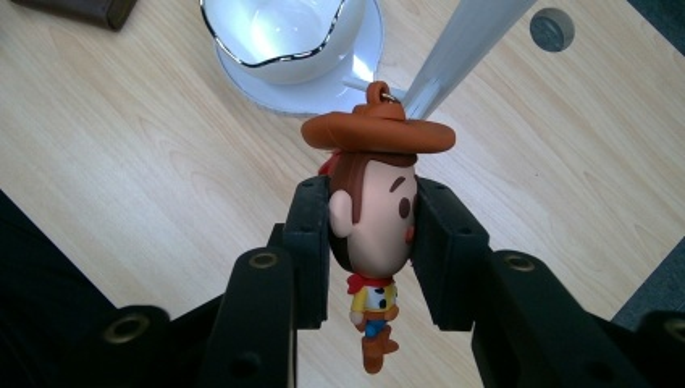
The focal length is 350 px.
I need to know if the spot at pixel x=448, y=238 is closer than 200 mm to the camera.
yes
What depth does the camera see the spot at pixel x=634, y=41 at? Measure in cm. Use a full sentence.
The z-distance from the camera to the spot at pixel x=634, y=41 is 37.9 cm.
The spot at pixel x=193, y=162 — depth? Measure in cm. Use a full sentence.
The spot at pixel x=193, y=162 is at a depth of 34.5 cm.
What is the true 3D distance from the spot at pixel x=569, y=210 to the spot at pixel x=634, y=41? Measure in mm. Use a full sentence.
The distance from the spot at pixel x=569, y=210 to the spot at pixel x=634, y=41 is 202 mm.
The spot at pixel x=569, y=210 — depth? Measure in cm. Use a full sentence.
The depth of the spot at pixel x=569, y=210 is 36.1 cm.
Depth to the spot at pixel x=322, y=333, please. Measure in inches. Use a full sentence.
The distance from the camera to the spot at pixel x=322, y=333 is 13.4 in.
